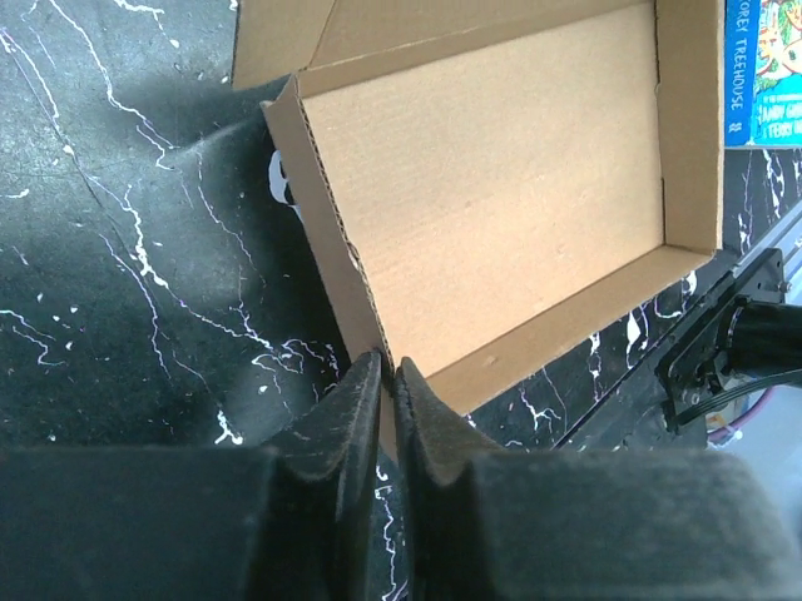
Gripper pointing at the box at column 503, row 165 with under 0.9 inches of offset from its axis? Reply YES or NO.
NO

